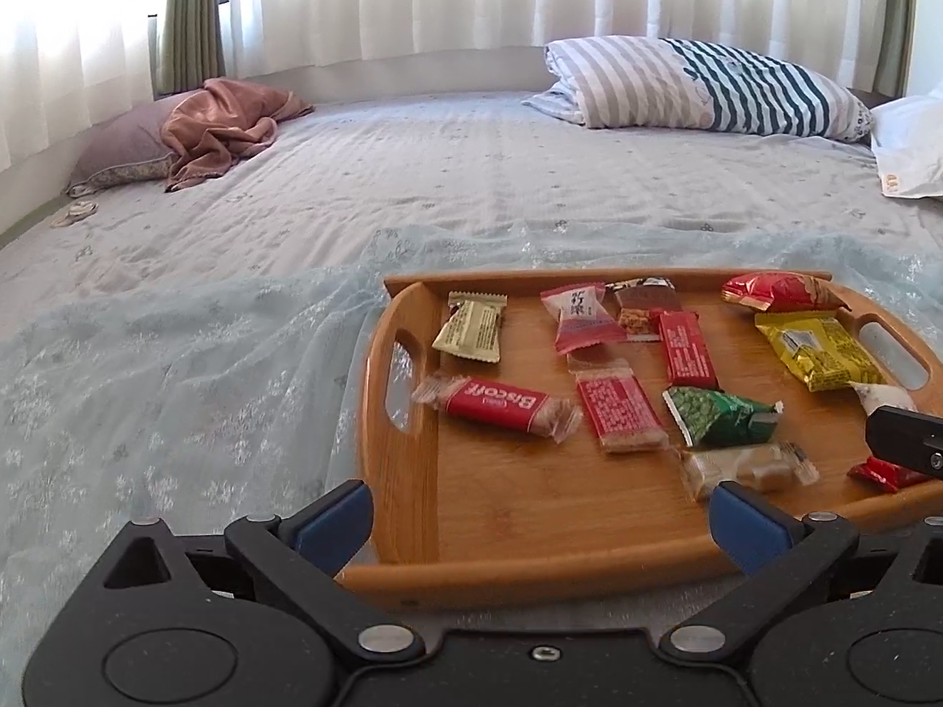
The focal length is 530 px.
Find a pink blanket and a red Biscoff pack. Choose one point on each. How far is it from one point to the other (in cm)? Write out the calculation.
Pink blanket: at (221, 129), depth ~ 82.6 cm
Red Biscoff pack: at (496, 404), depth ~ 27.9 cm
Difference in the image plane ~ 76.4 cm
Depth difference = 82.6 - 27.9 = 54.7 cm
Straight-line distance = sqrt(difference in the image plane**2 + depth difference**2) = sqrt(76.4**2 + 54.7**2) = 94.0 cm
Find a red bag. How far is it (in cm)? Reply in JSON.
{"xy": [777, 290], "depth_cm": 35.2}
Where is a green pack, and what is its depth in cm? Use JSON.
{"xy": [720, 415], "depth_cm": 25.5}
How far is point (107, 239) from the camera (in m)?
0.553
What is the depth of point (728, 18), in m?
1.373
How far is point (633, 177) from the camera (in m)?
0.733
